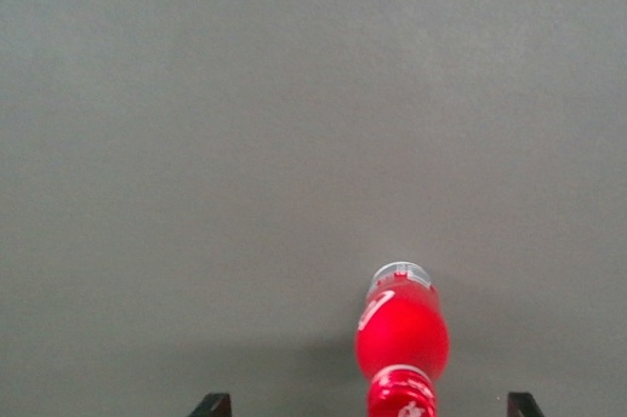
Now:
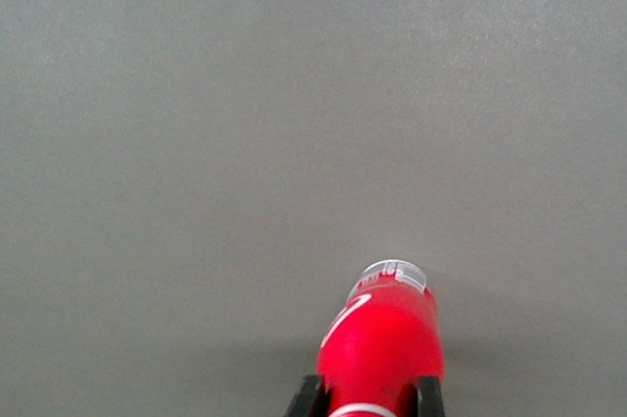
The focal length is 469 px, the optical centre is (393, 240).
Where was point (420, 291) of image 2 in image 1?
[427, 289]
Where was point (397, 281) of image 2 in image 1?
[410, 280]
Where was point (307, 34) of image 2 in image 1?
[328, 75]
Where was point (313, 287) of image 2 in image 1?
[333, 285]
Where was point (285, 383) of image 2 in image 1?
[309, 365]
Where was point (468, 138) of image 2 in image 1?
[461, 161]
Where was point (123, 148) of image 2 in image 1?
[167, 168]
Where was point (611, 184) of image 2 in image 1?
[574, 198]
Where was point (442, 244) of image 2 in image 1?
[439, 247]
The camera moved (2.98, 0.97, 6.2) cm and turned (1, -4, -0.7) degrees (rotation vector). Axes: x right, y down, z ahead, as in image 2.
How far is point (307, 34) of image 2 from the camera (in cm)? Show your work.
Match in image 1: (328, 75)
Lens distortion: small
Corrected for the turn = (328, 75) rotated by (-1, 4, 0.7) degrees = (363, 85)
Parallax in x = 363 - 307 = 56 px
Pixels from centre = 363 - 393 = -30 px
Depth = (focal length · move right - pixels from centre · move ahead) / parallax = (469 · 2.98 - (-30) · 6.2) / 56 = (1397.62 - (-186)) / 56 = 1583.62 / 56 = 28.3 cm
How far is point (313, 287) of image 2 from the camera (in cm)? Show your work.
Match in image 1: (333, 285)
Lens distortion: small
Corrected for the turn = (333, 285) rotated by (-1, 4, 0.7) degrees = (365, 292)
Parallax in x = 365 - 313 = 52 px
Pixels from centre = 365 - 393 = -28 px
Depth = (focal length · move right - pixels from centre · move ahead) / parallax = (469 · 2.98 - (-28) · 6.2) / 52 = (1397.62 - (-173.6)) / 52 = 1571.22 / 52 = 30.2 cm
